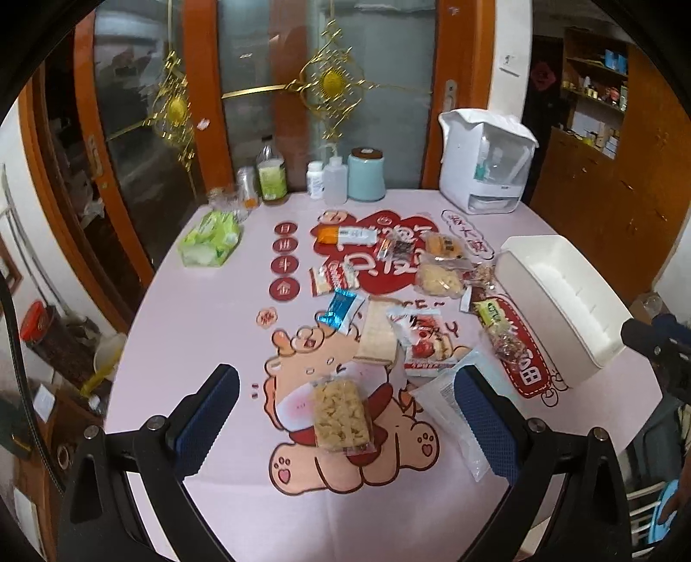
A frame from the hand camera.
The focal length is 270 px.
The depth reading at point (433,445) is 11 inches.
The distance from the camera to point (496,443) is 3 inches.
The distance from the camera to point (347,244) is 22 inches.
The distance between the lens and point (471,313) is 17 inches.
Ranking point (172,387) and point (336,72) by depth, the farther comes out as point (336,72).
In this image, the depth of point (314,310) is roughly 17 inches.
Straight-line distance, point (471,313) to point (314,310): 11 inches.
